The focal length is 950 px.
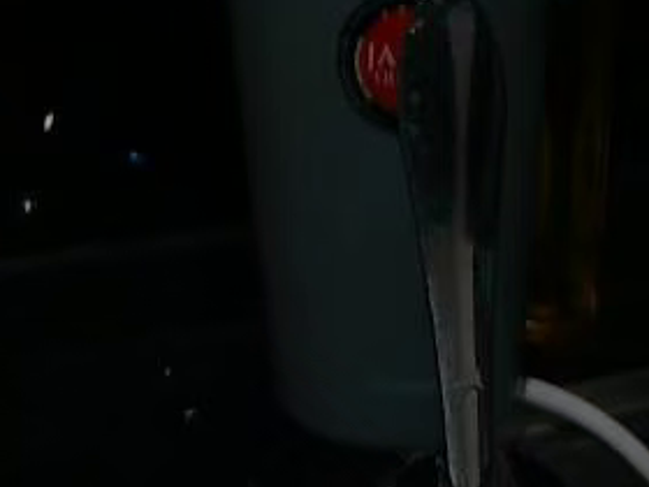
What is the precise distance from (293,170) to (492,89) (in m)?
0.253

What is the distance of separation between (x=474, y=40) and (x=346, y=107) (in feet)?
0.749

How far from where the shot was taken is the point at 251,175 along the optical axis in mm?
384

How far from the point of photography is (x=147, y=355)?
0.456 metres

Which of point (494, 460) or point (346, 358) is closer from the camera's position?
point (494, 460)

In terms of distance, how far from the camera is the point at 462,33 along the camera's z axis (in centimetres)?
10.2

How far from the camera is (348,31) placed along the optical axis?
32.0 centimetres

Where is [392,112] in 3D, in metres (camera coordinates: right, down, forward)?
(0.024, -0.045, 0.325)

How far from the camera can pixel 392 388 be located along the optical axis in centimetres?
37.6

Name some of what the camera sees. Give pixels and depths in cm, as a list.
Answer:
- spoon (446, 184): 9.5 cm

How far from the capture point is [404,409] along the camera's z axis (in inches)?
14.91

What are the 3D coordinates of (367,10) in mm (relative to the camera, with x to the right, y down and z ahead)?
(14, -77, 316)

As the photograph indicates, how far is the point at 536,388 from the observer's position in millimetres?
431

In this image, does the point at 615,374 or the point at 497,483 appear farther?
the point at 615,374

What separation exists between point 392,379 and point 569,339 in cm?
13.2

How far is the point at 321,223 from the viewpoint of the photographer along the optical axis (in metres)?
0.353

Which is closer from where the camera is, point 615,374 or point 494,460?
point 494,460

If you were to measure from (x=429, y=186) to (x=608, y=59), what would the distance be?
13.76 inches
